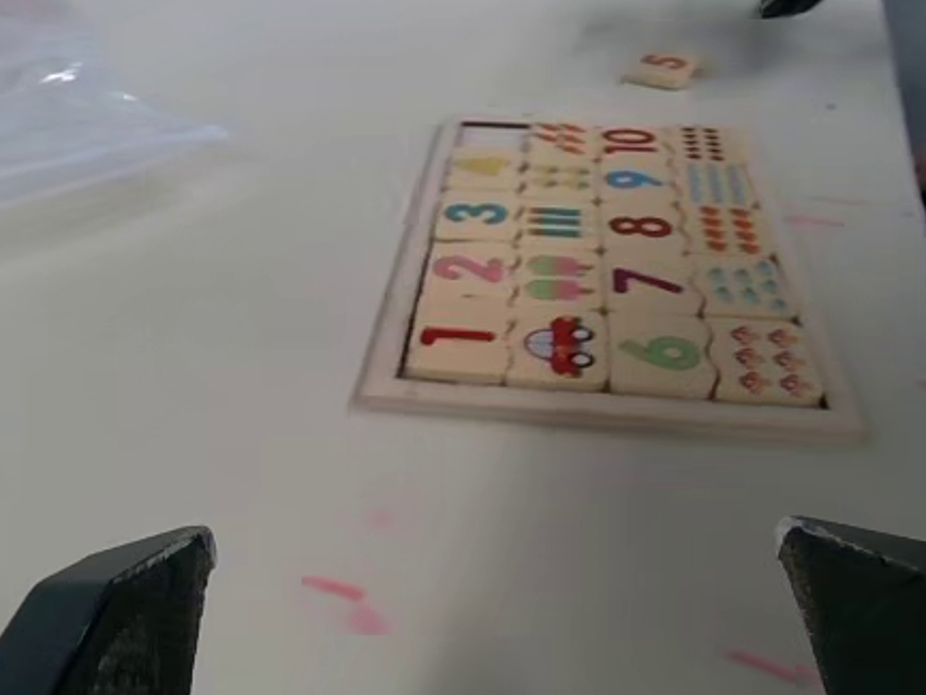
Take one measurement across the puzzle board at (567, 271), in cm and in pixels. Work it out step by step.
Actual span ≈ 12.9 cm
Endpoints: (398, 261), (803, 285)
Span in the image = √((803 − 398)² + (285 − 261)²) = 406 px
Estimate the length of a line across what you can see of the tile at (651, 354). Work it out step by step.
Actual span ≈ 2.7 cm
Endpoints: (612, 352), (708, 358)
Span in the image = √((708 − 612)² + (358 − 352)²) = 96 px
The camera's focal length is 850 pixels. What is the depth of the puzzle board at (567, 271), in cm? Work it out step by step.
Depth = focal length × actual span / span in the image = 850 × 12.9 / 406 = 27.0 cm
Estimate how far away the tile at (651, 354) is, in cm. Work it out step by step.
Depth = focal length × actual span / span in the image = 850 × 2.7 / 96 = 23.9 cm
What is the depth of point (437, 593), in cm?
17.9
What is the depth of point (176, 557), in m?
0.089
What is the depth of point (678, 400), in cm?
22.1
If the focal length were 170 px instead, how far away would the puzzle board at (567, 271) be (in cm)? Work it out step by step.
Depth = focal length × actual span / span in the image = 170 × 12.9 / 406 = 5.4 cm
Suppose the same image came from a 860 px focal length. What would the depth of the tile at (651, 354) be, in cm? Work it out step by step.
Depth = focal length × actual span / span in the image = 860 × 2.7 / 96 = 24.2 cm
